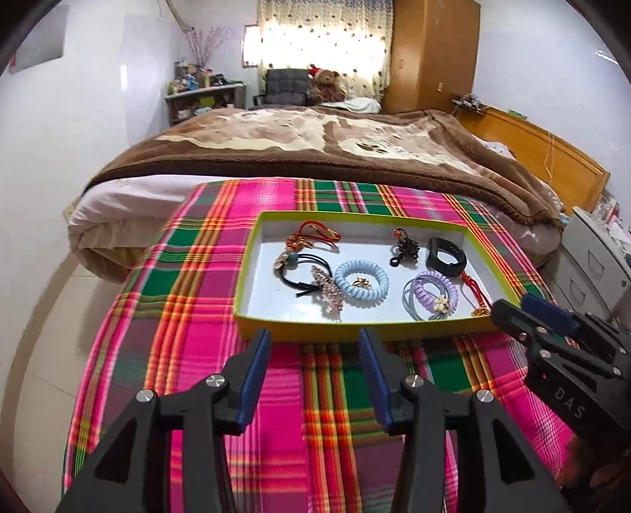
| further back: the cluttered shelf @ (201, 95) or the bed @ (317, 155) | cluttered shelf |
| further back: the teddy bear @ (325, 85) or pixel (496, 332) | teddy bear @ (325, 85) |
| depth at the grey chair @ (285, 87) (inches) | 78.6 |
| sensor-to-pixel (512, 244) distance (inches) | 13.1 |
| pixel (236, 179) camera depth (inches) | 16.2 |
